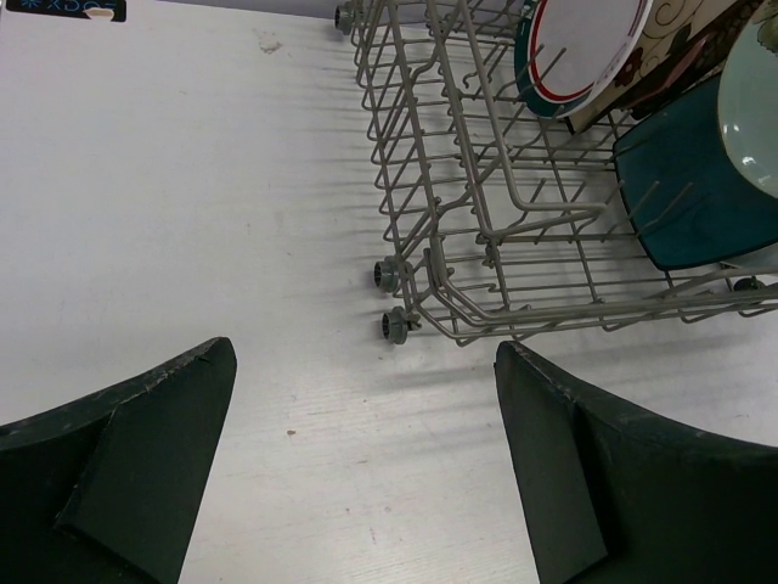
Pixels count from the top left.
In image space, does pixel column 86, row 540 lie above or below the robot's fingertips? below
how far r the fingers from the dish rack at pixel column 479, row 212 around 6.9 inches
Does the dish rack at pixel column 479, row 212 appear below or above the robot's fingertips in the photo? above
